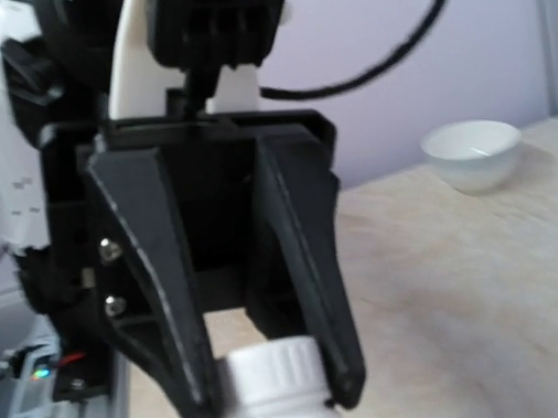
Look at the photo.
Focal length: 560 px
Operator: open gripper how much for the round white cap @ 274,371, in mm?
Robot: 12 mm
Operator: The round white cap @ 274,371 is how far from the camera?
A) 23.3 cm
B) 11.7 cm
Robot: B)
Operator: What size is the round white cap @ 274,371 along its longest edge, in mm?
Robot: 23 mm
